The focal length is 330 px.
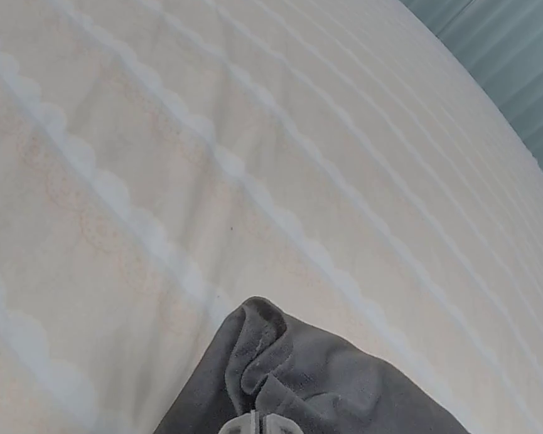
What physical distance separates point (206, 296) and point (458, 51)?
5.317ft

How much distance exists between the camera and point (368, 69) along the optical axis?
1.413ft

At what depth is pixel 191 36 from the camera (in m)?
0.27

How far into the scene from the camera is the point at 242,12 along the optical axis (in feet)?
1.11

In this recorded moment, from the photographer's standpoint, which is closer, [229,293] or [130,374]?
[130,374]

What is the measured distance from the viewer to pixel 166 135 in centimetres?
19.8

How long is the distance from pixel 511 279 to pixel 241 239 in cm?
38.3

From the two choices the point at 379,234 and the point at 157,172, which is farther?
the point at 379,234

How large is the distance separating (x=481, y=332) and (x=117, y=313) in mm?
316

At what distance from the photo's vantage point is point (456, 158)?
44.3 centimetres

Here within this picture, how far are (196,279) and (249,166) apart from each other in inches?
3.60

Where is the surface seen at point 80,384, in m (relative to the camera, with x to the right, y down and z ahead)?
(-0.079, 0.067, 0.110)

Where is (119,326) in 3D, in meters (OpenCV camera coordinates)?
(-0.068, 0.048, 0.131)

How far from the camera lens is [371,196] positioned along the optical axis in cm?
27.8

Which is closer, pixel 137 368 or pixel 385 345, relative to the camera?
pixel 137 368

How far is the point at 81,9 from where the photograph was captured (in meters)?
0.22

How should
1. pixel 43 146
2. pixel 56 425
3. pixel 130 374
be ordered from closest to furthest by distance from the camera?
1. pixel 56 425
2. pixel 130 374
3. pixel 43 146

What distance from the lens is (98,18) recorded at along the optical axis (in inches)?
8.82

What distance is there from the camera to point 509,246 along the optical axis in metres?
0.41

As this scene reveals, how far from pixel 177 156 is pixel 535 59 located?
1.63m

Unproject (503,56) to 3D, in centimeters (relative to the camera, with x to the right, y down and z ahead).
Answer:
(99.8, -72.3, 117.7)

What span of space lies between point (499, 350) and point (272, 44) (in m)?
0.40

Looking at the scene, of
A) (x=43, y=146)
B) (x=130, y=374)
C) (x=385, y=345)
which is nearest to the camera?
(x=130, y=374)
